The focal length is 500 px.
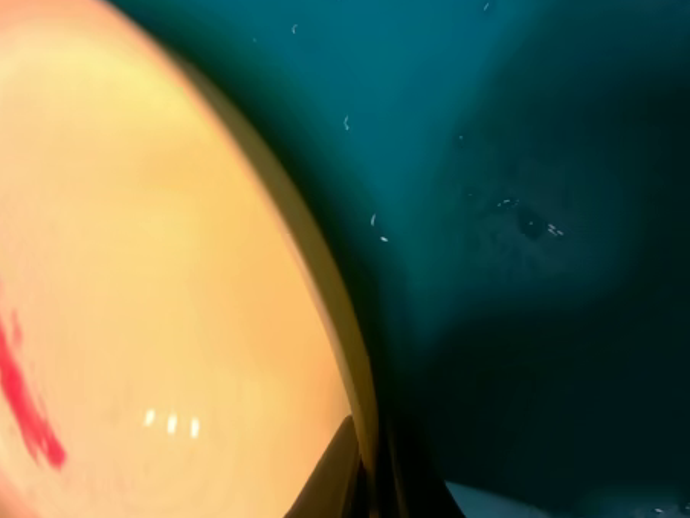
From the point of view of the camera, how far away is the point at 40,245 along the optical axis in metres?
0.13

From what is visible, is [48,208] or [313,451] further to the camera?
[48,208]

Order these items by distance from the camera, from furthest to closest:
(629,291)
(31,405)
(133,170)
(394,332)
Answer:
1. (31,405)
2. (133,170)
3. (394,332)
4. (629,291)

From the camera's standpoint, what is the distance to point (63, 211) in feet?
0.41

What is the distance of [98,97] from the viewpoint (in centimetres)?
11.2

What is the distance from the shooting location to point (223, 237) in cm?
10.3

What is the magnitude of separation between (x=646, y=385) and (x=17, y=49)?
0.15 m

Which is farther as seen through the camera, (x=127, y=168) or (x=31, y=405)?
(x=31, y=405)

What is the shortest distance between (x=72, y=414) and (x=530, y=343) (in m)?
0.13

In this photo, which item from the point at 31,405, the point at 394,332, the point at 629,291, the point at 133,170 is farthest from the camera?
the point at 31,405

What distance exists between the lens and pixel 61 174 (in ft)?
0.41

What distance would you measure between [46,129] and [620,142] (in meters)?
0.12

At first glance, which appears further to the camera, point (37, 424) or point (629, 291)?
point (37, 424)

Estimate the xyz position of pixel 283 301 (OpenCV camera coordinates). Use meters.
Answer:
(-0.012, 0.008, 0.099)

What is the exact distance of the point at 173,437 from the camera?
0.12 meters

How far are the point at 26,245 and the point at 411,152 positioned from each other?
0.11 metres

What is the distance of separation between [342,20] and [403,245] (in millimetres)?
40

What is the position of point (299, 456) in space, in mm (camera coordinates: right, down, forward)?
(-9, 41, 104)

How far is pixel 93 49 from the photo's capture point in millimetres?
110

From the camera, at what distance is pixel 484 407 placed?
8.6cm

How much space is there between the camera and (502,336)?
8.2 centimetres

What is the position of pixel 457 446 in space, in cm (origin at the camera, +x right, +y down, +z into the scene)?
(2.1, 3.5, 9.0)

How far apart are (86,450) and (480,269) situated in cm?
12.3
